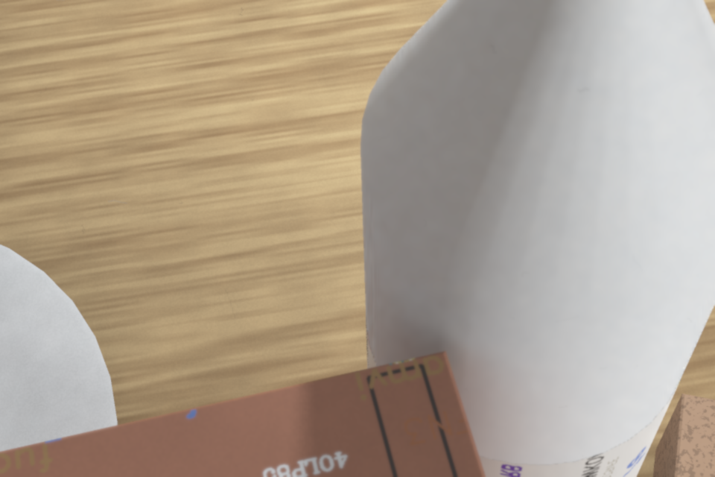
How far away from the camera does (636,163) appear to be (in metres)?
0.221

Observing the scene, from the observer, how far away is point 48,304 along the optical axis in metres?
0.490

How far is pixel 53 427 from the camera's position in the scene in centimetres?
46.5

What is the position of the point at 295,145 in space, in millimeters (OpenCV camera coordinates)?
(-29, -43, 555)

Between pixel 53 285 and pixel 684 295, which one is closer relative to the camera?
pixel 684 295

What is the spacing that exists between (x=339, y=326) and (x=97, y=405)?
0.105 m

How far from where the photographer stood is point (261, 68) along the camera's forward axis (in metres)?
0.581

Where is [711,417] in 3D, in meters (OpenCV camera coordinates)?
(0.125, 0.063, 0.418)

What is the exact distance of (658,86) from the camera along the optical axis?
21.5 cm

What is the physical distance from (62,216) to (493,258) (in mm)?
341

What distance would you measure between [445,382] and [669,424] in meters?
0.217

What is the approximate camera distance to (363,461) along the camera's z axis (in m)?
0.243

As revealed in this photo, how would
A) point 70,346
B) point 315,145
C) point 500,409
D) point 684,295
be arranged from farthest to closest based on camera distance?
1. point 315,145
2. point 70,346
3. point 500,409
4. point 684,295

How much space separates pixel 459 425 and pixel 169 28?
396 mm

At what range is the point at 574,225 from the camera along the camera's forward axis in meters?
0.227

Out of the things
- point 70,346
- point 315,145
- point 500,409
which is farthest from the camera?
point 315,145

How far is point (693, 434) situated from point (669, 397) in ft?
0.384

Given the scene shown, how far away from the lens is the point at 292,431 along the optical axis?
0.247 metres

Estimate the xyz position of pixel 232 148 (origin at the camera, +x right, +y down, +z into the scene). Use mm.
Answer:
(-59, -42, 554)

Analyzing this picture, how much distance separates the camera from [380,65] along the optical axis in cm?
58.1

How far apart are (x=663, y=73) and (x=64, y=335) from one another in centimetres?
32.7

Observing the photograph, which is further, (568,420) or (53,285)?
(53,285)
